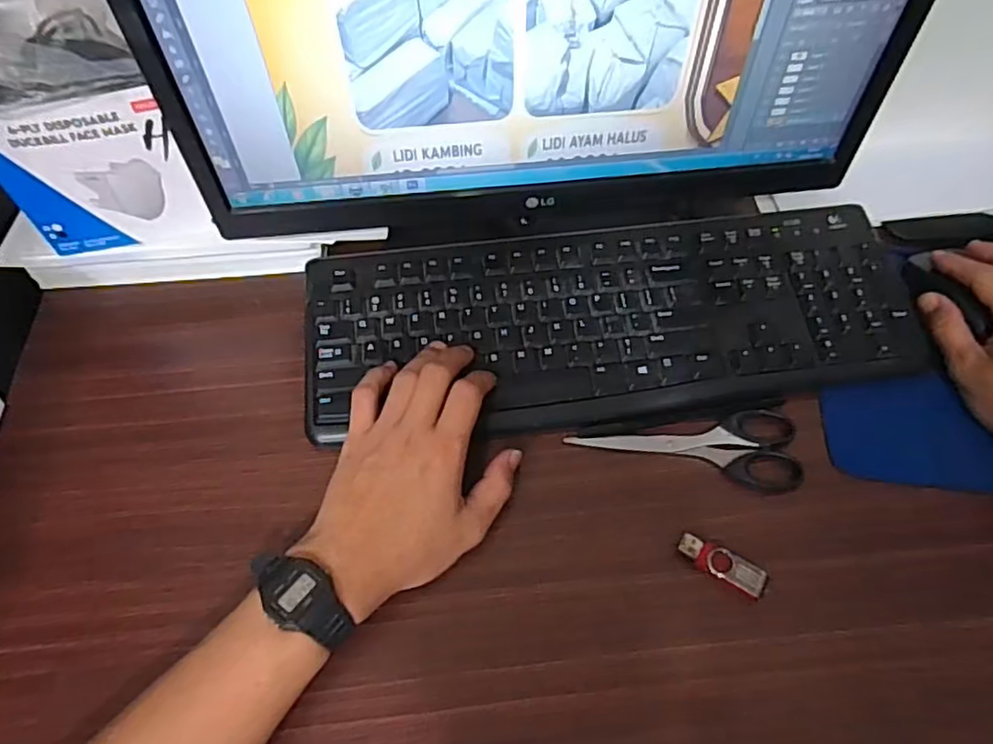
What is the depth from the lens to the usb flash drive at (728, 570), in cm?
38.4
